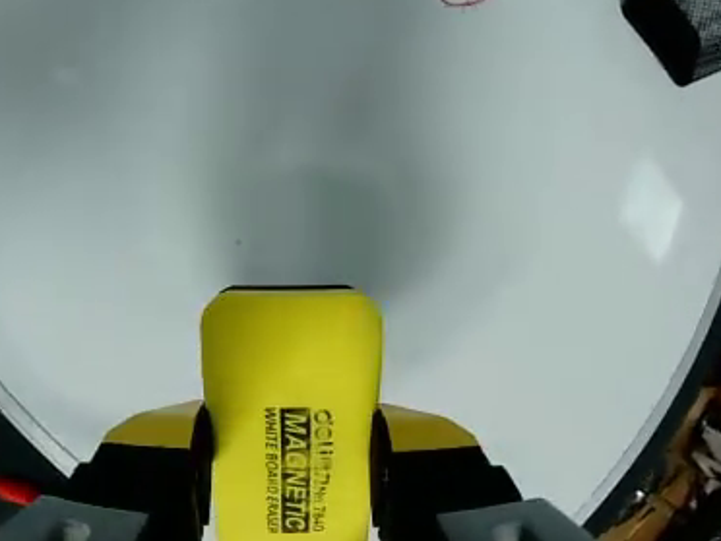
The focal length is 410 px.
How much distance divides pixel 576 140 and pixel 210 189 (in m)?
0.188

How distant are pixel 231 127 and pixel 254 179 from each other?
0.088 ft

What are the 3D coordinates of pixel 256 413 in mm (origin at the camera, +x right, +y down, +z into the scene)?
(-24, 35, 93)

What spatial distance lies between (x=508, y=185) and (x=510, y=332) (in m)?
0.071

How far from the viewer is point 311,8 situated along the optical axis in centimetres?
16.8

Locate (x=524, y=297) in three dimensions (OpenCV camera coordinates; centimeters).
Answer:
(8.1, 1.4, 19.1)

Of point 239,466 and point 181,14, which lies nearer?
point 239,466

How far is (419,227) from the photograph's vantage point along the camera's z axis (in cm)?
18.2

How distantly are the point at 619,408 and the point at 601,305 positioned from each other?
0.072 m

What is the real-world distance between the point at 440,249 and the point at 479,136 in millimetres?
57

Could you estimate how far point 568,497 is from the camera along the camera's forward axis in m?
0.209

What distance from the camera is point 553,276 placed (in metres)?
0.193

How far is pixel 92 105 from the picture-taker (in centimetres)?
15.7

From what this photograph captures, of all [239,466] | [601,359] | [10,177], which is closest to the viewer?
[239,466]

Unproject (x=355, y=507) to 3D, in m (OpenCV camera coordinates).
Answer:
(0.001, 0.063, 0.097)

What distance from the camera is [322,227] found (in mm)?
176

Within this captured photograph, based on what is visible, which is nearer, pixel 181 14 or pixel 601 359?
pixel 181 14

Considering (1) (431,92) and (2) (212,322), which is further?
(1) (431,92)

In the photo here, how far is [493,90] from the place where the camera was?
0.182 m

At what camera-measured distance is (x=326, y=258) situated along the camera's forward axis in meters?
0.177

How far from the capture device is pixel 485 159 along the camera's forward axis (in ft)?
0.603

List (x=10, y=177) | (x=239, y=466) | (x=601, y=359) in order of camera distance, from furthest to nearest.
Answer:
1. (x=601, y=359)
2. (x=10, y=177)
3. (x=239, y=466)

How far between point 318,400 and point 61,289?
0.153 m
